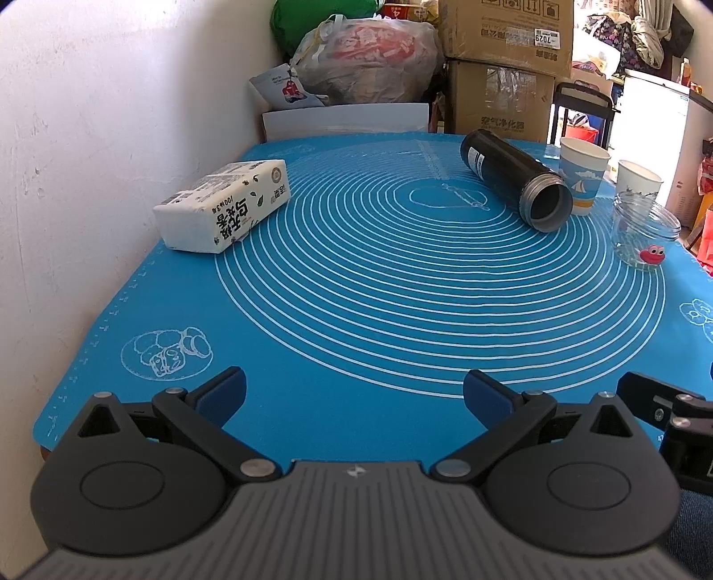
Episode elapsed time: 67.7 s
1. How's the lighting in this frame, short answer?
Bright and fairly even
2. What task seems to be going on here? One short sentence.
It looks like a tabletop manipulation setup with the gripper open and empty, but the exact task isn't clear.
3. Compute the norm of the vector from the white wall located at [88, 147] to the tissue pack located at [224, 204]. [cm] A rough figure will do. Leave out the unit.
16
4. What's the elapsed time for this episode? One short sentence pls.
The elapsed time is 67.7 s.
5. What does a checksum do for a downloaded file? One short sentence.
It lets you check whether the file was corrupted or changed in transfer.
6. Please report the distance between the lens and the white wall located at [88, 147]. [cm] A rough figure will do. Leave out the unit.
22
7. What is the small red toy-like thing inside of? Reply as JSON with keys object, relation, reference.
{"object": "small red toy-like thing", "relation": "in", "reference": "clear jar"}
